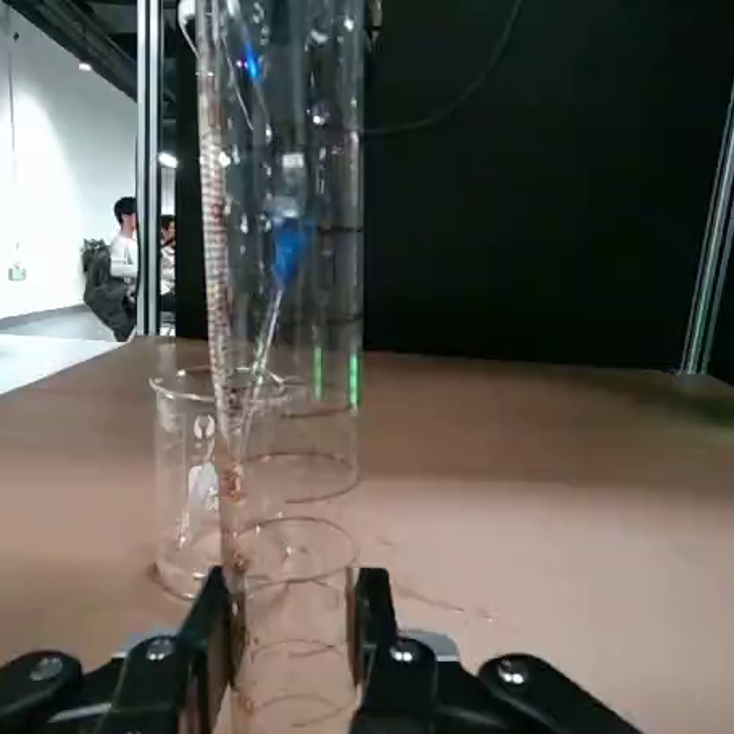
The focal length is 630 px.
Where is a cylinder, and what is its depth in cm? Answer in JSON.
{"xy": [278, 60], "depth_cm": 11.1}
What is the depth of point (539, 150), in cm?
126.6
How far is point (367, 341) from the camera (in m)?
1.356
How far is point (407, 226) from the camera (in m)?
1.307
